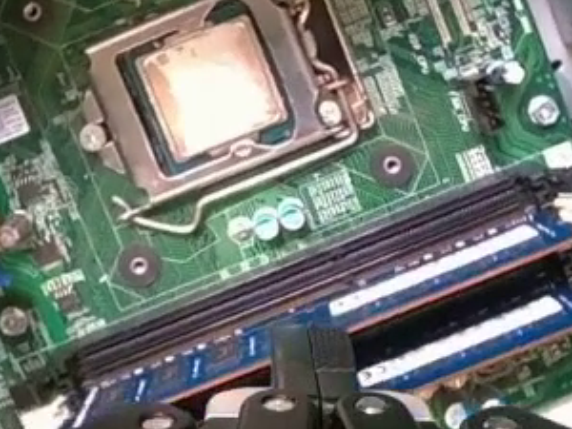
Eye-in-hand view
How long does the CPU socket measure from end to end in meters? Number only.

0.073

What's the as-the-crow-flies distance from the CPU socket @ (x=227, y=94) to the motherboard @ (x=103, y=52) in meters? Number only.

0.035

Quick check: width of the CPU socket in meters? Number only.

0.051

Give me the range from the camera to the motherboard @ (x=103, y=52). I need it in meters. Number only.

0.201

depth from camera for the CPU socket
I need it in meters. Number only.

0.201

